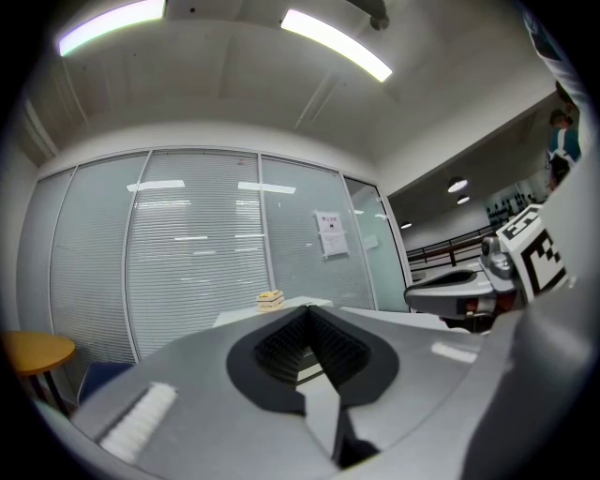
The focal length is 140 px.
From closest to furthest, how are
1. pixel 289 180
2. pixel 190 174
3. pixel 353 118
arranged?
pixel 190 174 → pixel 289 180 → pixel 353 118

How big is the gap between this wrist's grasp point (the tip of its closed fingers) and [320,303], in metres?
0.412

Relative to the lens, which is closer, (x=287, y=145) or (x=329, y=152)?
(x=287, y=145)

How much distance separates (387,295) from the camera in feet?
5.246

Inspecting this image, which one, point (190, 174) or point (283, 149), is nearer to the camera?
point (190, 174)

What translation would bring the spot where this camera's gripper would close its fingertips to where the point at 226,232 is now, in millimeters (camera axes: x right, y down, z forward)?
(-549, -100, 849)

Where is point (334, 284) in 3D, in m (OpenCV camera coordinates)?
(0.306, 0.421, 1.228)

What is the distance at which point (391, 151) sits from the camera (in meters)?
1.969

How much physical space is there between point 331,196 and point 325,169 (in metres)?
0.408

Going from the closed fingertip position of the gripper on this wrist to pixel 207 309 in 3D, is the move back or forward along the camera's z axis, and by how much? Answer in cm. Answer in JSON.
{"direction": "forward", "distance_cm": 64.5}

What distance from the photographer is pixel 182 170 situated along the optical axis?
0.912 meters

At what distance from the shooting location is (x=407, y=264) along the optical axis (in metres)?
1.880

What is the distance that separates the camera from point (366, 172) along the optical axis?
6.888 ft

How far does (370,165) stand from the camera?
2276mm

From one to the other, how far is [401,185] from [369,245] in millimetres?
1232

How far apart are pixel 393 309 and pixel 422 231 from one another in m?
5.126

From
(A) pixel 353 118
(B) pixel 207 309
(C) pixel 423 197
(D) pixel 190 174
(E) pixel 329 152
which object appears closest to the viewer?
(B) pixel 207 309

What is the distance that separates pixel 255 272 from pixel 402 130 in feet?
9.659

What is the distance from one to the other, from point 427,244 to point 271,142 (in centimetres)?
651.2

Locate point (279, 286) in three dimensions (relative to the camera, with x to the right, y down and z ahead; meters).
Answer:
(-0.155, 0.361, 1.019)

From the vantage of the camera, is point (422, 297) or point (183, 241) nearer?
point (422, 297)

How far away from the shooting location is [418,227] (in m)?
4.934

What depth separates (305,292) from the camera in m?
1.087

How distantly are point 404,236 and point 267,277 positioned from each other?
6.714 m

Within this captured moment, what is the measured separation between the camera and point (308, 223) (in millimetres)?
1299

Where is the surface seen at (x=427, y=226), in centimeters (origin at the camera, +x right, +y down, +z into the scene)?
(512.4, -48.6, 457.6)

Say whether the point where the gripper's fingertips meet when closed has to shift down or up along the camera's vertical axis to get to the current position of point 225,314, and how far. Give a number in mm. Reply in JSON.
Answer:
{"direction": "down", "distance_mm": 248}
